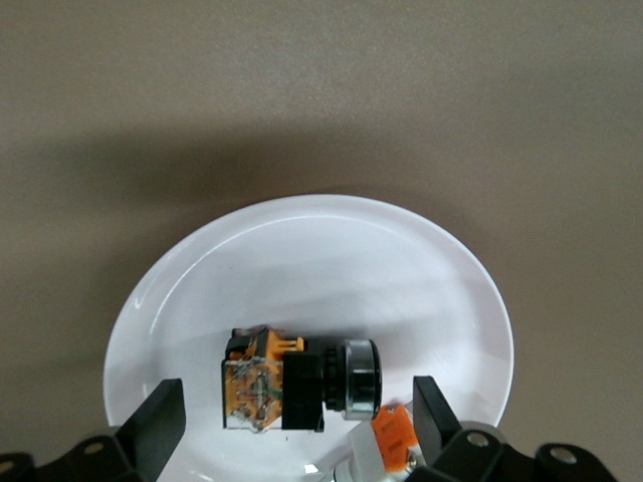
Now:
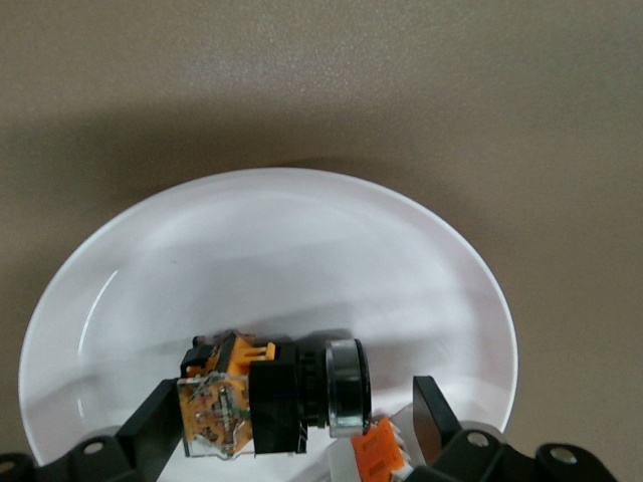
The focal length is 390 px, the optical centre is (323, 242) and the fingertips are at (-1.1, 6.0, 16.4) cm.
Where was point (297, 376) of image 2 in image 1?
[321, 366]
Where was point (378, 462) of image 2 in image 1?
[396, 441]
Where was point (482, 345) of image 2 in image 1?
[481, 339]
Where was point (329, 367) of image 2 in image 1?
[348, 360]
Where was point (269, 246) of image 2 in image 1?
[303, 255]
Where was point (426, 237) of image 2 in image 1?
[433, 245]
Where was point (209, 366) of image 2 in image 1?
[248, 353]
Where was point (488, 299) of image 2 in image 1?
[487, 300]
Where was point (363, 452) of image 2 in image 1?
[382, 433]
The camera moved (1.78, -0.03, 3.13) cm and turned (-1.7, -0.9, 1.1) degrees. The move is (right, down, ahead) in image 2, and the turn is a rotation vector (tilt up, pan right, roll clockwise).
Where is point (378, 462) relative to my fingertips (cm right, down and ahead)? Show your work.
Match in image 1: (396, 441)
Lens distortion: small
Without the rotation = (396, 441) rotated by (1.7, 0.9, -1.1) degrees = (405, 426)
Parallax in y = 426 - 462 = -36 px
Pixels from centre = 426 - 242 = 184 px
Depth = (focal length × move down - pixels from centre × move ahead) / parallax = (390 × (-0.03) - 184 × 3.13) / (-36) = (-11.7 - 575.92) / (-36) = -587.62 / (-36) = 16.3 cm
Right of the camera = (x - centre x) × depth / focal length = (378 - 323) × 16.3 / 390 = 2.3 cm
Down from the camera = (y - centre y) × depth / focal length = (462 - 242) × 16.3 / 390 = 9.2 cm
From the fingertips = (right, down, depth) - fingertips = (2.3, 9.2, 16.3) - (-1.1, 6.0, 16.4) = (3.4, 3.2, -0.1) cm
Between the fingers? no
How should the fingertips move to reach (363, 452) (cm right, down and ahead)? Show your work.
Match in image 1: (382, 433)
Lens distortion: small
Without the rotation = (382, 433) rotated by (1.7, 0.9, -1.1) degrees = (391, 418)
Parallax in y = 418 - 452 = -34 px
Pixels from centre = 418 - 242 = 176 px
Depth = (focal length × move down - pixels from centre × move ahead) / parallax = (390 × (-0.03) - 176 × 3.13) / (-34) = (-11.7 - 550.88) / (-34) = -562.58 / (-34) = 16.5 cm
Right of the camera = (x - centre x) × depth / focal length = (363 - 323) × 16.5 / 390 = 1.7 cm
Down from the camera = (y - centre y) × depth / focal length = (452 - 242) × 16.5 / 390 = 8.9 cm
From the fingertips = (right, down, depth) - fingertips = (1.7, 8.9, 16.5) - (-1.1, 6.0, 16.4) = (2.8, 2.9, 0.1) cm
Between the fingers? no
